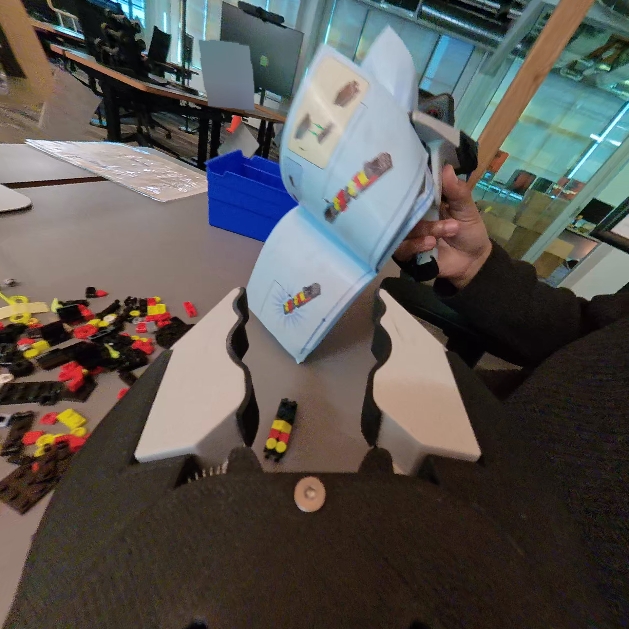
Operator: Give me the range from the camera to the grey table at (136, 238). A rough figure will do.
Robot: 0.38 metres
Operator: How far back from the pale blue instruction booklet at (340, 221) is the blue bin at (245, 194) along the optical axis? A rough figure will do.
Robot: 0.23 metres
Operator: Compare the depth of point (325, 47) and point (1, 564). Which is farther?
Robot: Point (325, 47)
